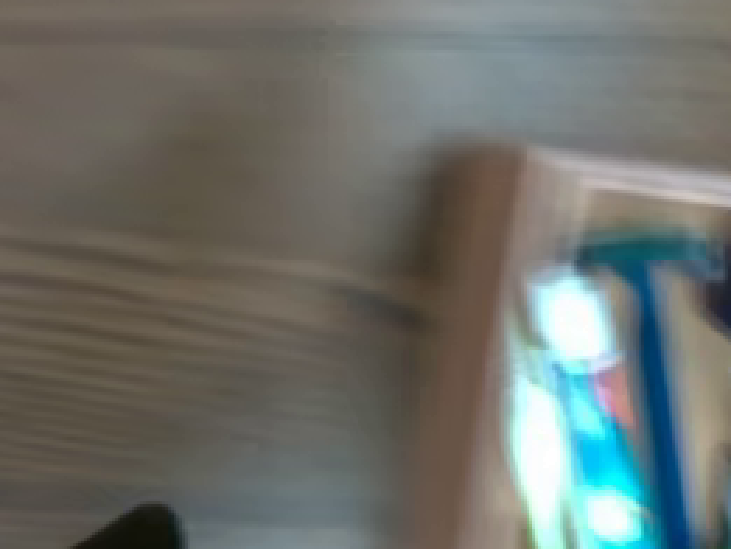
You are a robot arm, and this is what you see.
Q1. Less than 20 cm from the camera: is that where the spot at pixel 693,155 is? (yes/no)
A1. No.

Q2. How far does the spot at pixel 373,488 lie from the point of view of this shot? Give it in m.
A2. Maybe 0.285 m.

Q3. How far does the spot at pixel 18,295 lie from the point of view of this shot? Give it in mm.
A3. About 270 mm.

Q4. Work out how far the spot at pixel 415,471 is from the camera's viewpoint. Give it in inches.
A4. Roughly 11.2 in.

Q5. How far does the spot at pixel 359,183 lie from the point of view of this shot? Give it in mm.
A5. Looks like 267 mm.

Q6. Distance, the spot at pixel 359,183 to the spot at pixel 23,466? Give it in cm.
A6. About 12.3 cm, straight-line.

